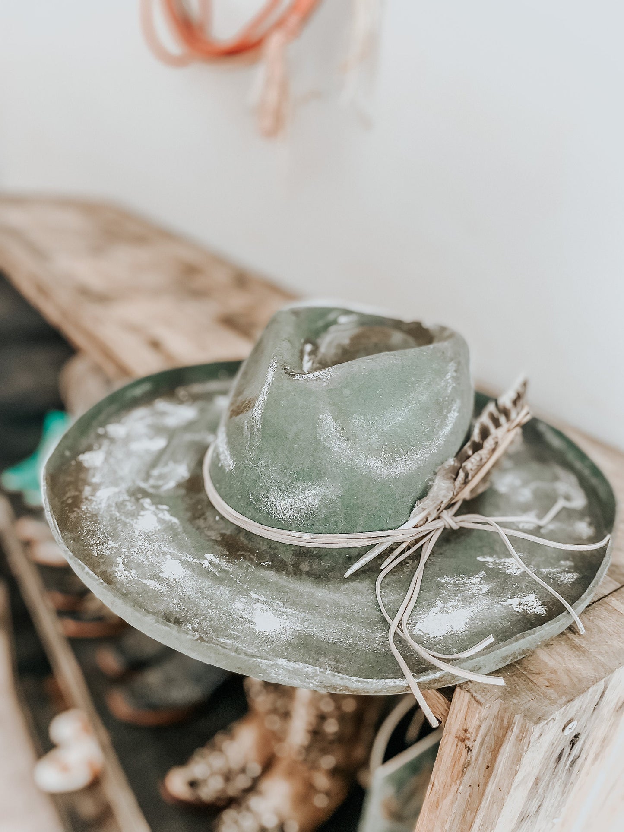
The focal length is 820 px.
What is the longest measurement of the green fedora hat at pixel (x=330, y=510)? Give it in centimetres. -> Somewhere around 37 centimetres.
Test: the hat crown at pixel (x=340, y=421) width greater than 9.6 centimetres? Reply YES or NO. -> YES
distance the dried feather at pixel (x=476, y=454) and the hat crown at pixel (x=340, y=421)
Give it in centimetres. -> The distance is about 10 centimetres.
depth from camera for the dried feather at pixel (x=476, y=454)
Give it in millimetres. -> The dried feather at pixel (x=476, y=454) sits about 554 millimetres away.
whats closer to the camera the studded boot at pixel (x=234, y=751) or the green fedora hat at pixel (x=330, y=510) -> I'd say the green fedora hat.
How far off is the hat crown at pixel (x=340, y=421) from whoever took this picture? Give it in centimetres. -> 51 centimetres from the camera.
